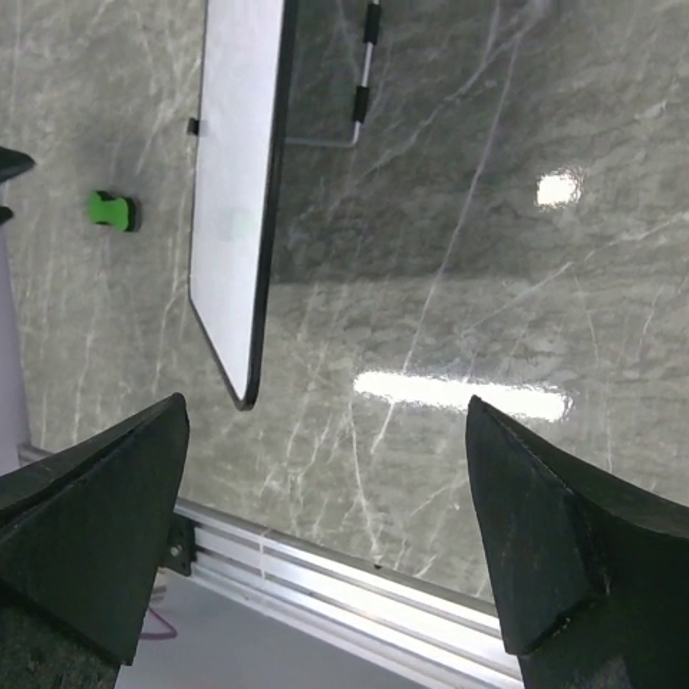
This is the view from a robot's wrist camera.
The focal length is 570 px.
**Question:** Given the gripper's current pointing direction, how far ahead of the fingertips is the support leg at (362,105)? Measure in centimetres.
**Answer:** 34.2

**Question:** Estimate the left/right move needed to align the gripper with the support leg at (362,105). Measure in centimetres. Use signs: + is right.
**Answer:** 1.7

